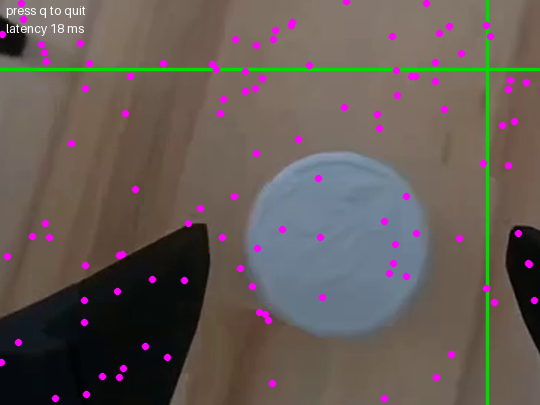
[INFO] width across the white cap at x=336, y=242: 1.5 in
